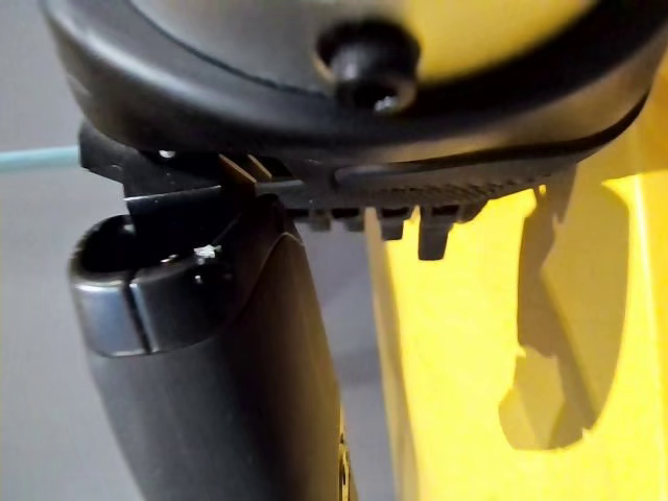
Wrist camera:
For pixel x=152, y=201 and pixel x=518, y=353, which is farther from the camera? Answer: pixel x=518, y=353
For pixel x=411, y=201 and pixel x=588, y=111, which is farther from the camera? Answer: pixel x=411, y=201
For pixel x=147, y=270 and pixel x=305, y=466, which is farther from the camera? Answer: pixel x=305, y=466
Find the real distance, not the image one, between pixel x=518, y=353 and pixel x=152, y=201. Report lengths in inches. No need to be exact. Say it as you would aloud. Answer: six inches
